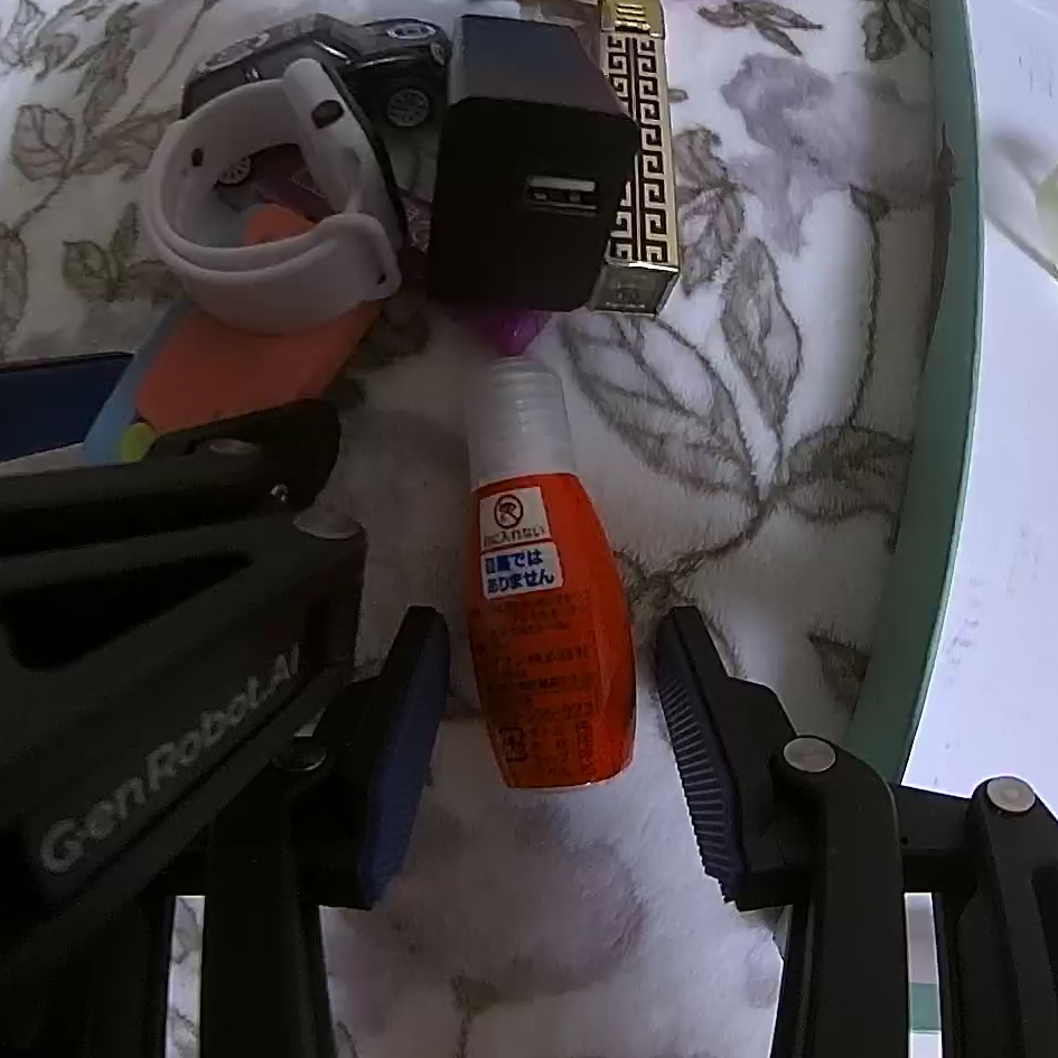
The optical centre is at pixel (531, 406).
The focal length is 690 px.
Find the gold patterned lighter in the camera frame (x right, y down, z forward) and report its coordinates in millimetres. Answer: (14, -46, 101)
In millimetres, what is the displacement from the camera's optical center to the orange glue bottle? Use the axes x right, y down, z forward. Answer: (0, 26, 107)
